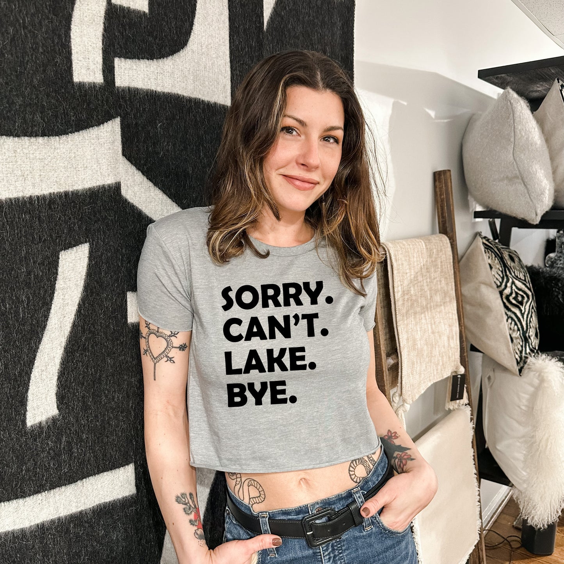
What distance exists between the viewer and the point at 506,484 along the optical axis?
1.87 metres

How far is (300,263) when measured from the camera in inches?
36.2

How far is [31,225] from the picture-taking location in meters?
0.71

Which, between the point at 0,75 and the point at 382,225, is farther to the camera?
the point at 382,225

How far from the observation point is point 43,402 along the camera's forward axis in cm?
74

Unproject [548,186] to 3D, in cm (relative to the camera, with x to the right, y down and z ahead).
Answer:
(87, -31, 165)

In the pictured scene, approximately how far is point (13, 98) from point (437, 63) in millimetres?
1384

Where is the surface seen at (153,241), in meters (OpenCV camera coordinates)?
(-0.21, -0.06, 0.81)

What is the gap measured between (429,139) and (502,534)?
1726 mm

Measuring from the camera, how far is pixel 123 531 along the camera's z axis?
854mm

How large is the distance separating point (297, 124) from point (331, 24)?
0.48 metres

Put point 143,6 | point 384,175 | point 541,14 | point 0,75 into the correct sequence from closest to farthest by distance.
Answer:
point 0,75 → point 143,6 → point 384,175 → point 541,14

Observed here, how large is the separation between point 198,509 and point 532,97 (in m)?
2.08

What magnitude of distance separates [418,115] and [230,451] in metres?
1.20

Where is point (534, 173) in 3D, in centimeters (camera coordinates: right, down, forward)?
(80, -34, 161)

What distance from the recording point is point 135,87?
818 mm

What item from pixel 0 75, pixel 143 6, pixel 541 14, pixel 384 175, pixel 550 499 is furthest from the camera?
pixel 541 14

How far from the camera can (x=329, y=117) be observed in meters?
0.88

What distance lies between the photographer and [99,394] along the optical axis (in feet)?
2.66

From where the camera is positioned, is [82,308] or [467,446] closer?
[82,308]

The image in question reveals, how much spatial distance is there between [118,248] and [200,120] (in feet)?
0.94

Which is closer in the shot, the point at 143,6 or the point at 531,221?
the point at 143,6

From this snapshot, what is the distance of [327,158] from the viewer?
889mm
